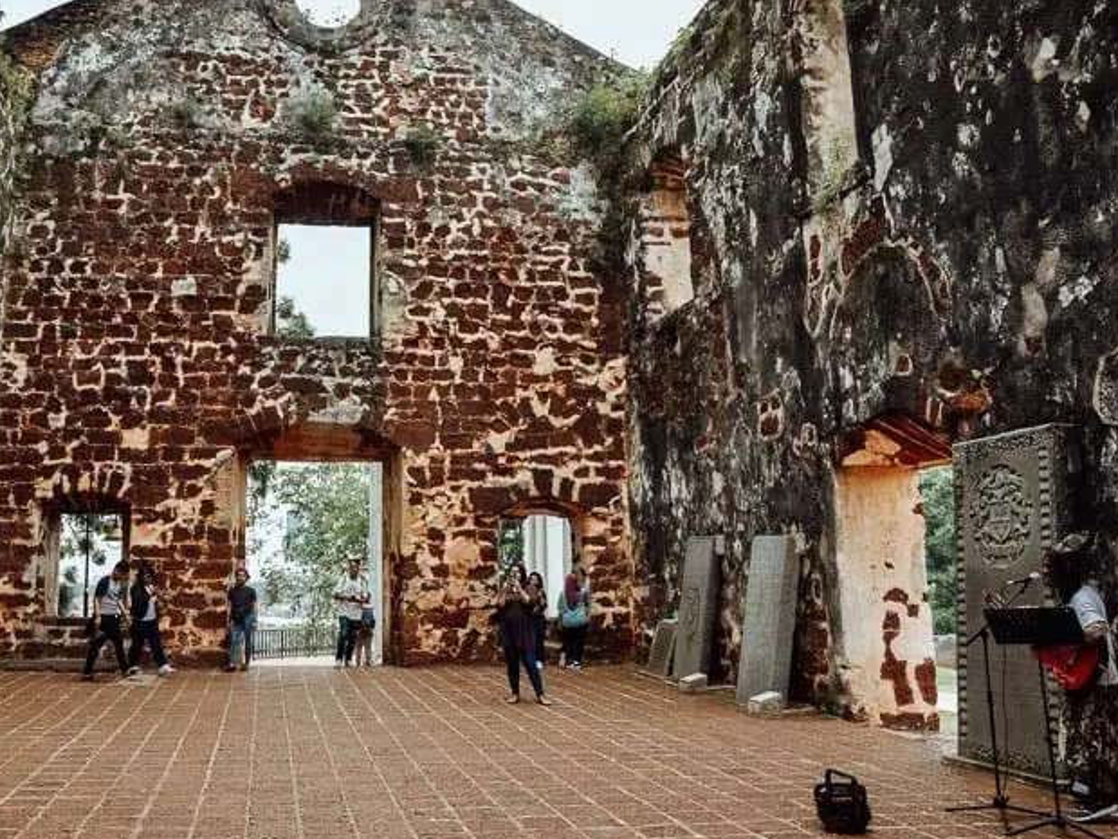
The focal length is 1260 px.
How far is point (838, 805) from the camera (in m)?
5.23
